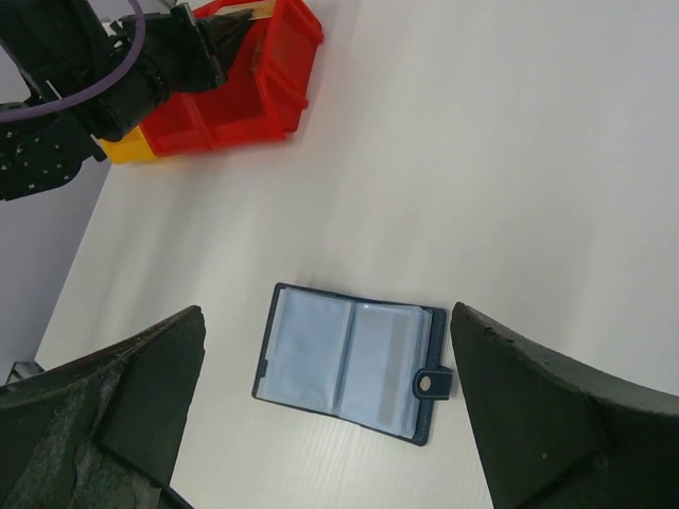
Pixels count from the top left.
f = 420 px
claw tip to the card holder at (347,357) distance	8.3 inches
